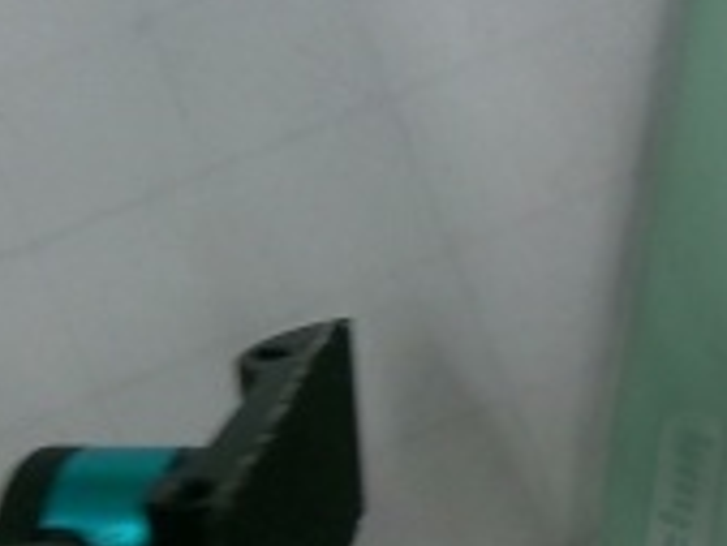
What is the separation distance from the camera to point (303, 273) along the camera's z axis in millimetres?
119

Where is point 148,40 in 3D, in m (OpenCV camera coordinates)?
(-0.025, -0.028, 0.122)

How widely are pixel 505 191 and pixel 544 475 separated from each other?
3.6 centimetres

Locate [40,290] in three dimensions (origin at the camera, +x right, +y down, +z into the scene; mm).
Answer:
(-39, 2, 125)

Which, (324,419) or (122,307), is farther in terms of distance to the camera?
(122,307)

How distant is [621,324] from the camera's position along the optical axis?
0.112 metres

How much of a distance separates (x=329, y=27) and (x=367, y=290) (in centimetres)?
3.2

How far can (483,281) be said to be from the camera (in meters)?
0.115

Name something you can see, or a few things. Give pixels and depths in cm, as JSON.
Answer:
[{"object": "spatula", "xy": [690, 328], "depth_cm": 10.9}]

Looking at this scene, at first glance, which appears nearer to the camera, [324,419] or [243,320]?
[324,419]

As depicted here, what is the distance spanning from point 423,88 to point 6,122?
2.02 inches

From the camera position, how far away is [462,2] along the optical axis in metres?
0.115

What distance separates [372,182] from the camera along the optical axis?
11.7cm

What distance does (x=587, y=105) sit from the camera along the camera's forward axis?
11.2cm

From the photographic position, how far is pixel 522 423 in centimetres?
11.4

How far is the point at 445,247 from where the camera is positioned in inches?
4.56
